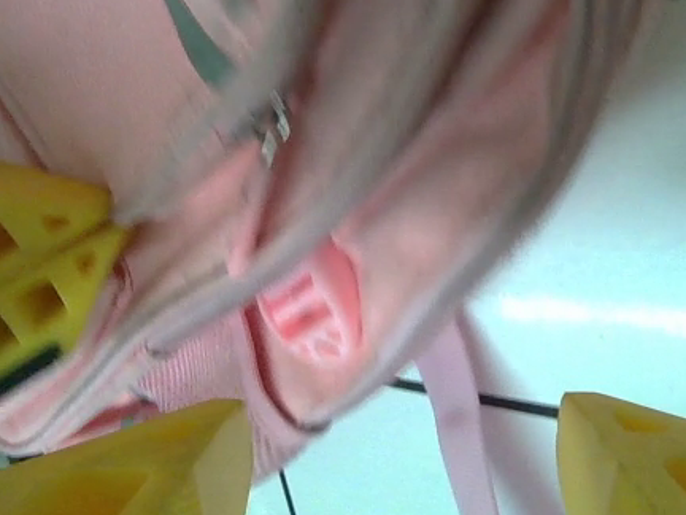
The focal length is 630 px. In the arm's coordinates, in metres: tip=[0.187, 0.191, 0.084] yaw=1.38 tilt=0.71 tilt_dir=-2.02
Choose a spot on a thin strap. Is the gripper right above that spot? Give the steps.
Thin strap: pixel (470, 439)
Going straight down, the gripper lands at: (598, 270)
Offset right in the picture ≈ -0.035 m
Offset up in the picture ≈ -0.065 m
Picture right, in the arm's axes = (cos(yaw), sin(yaw)) = (cos(1.38), sin(1.38)) = (0.190, 0.982)
Picture up, in the arm's axes = (-sin(yaw), cos(yaw)) = (-0.982, 0.190)
Move = offset right × picture right + offset up × picture up = -0.035 × (0.190, 0.982) + (-0.065) × (-0.982, 0.190) = (0.057, -0.047) m
New position = tip + move = (0.187, 0.191) + (0.057, -0.047) = (0.244, 0.144) m
Distance to move = √(0.057² + (-0.047)²) = 0.074 m
Lined up (within 0.02 m)? 0.074 ≥ 0.02, so no
